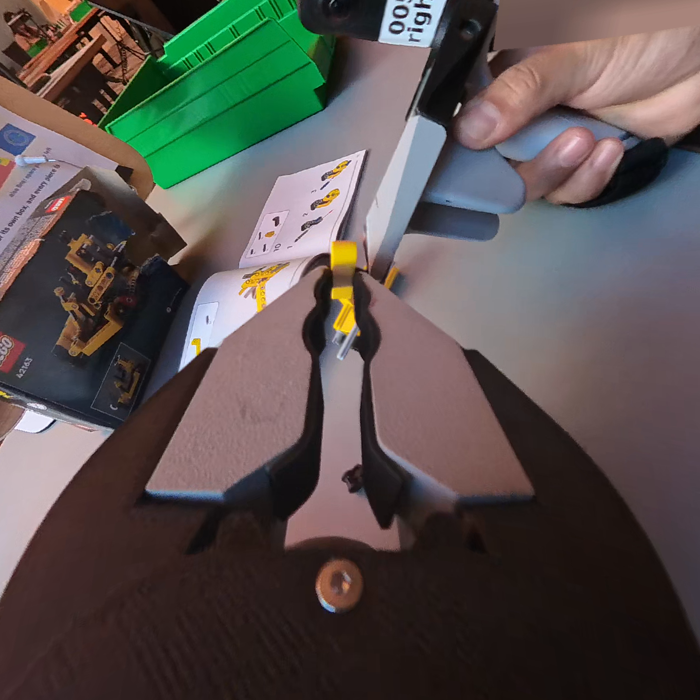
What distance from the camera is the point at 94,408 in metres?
0.286

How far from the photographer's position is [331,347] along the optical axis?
0.252m

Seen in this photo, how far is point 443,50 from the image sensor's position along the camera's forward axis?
13.9cm

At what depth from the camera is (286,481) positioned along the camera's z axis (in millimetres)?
72

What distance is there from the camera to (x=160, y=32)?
70.9 cm

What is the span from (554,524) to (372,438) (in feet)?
0.103

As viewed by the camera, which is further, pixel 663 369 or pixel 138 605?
pixel 663 369

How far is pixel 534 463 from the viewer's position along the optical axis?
0.072 metres

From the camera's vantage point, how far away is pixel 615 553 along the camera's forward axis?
0.061m

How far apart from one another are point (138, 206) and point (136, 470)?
33.2 centimetres

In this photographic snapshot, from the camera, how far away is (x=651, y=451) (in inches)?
6.08

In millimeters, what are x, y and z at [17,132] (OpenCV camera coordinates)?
(-317, -208, 347)

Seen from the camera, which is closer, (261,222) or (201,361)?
(201,361)

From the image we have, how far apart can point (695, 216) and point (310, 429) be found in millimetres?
214

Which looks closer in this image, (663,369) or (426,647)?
(426,647)

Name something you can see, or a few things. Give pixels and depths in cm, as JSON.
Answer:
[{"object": "yellow beam", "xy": [342, 266], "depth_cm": 13.6}, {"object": "toy box", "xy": [63, 309], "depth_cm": 26.6}]

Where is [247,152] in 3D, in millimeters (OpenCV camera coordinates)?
(-126, -243, 455)

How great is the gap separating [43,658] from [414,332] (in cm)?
8.4
